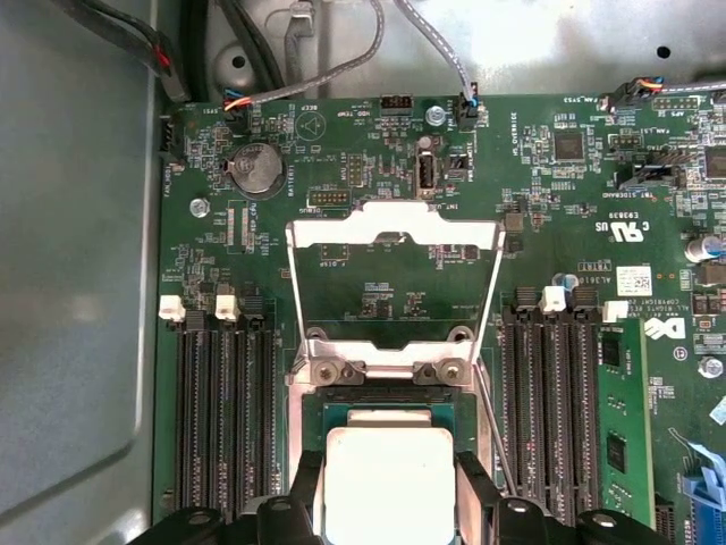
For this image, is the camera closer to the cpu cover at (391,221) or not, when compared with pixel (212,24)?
Yes.
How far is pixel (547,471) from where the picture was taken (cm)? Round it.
16 centimeters.
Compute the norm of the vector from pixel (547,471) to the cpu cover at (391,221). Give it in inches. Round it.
4 inches.
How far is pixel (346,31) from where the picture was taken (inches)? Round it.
8 inches.
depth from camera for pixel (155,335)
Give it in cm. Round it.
18 centimeters.
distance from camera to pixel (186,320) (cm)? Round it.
16 centimeters.
